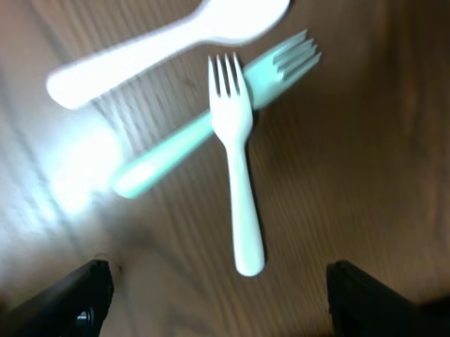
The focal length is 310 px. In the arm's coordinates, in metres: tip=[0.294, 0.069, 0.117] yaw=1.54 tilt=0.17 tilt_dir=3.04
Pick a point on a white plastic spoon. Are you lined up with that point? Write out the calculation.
White plastic spoon: pixel (227, 21)
Spot straight below the gripper: (211, 166)
Gap right in the image ≈ 0.009 m
Gap up in the image ≈ 0.093 m
Image right, in the arm's axes = (cos(yaw), sin(yaw)) = (cos(1.54), sin(1.54)) = (0.031, 1.000)
Image up, in the arm's axes = (-sin(yaw), cos(yaw)) = (-1.000, 0.031)
Move = gap right * image right + gap up * image up = 0.009 * (0.031, 1.000) + 0.093 * (-1.000, 0.031) = (-0.093, 0.012) m
Target = tip + move = (0.294, 0.069) + (-0.093, 0.012) = (0.201, 0.081) m
Length of the move = sqrt((-0.093)^2 + 0.012^2) = 0.094 m
Lined up (within 0.02 m)? 0.094 >= 0.02, so no
